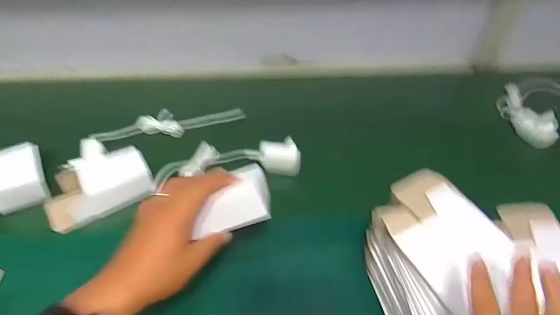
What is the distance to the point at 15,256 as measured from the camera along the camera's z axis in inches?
21.03

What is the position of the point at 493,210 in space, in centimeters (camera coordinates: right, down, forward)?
(28.1, 7.0, 48.6)

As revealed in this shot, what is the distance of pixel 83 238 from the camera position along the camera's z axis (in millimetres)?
600

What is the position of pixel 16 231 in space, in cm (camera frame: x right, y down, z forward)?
(-39.1, 11.0, 54.8)

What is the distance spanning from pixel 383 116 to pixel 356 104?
0.191 ft

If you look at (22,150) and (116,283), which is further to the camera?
(22,150)

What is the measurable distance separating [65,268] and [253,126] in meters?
0.409

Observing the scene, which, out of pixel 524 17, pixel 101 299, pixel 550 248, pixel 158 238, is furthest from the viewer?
pixel 524 17

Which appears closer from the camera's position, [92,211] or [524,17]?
[92,211]

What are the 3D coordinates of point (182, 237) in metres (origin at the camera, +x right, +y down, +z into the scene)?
(-0.094, 0.078, 0.358)

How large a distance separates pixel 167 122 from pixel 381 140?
393 mm

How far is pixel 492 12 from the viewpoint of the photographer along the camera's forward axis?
764 millimetres

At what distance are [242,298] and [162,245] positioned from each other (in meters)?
0.166

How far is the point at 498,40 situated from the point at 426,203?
569mm

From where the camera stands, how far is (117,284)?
322mm

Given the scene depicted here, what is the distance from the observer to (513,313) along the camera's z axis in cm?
28.3

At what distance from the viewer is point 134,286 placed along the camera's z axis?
1.072 feet

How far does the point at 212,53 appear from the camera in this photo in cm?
76.4

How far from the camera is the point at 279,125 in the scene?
0.749 meters

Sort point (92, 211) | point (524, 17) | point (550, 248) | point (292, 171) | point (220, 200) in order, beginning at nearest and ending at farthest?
point (220, 200) < point (550, 248) < point (92, 211) < point (292, 171) < point (524, 17)

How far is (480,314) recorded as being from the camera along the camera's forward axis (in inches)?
11.33

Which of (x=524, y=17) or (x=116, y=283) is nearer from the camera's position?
(x=116, y=283)

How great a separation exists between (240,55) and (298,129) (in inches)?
7.78
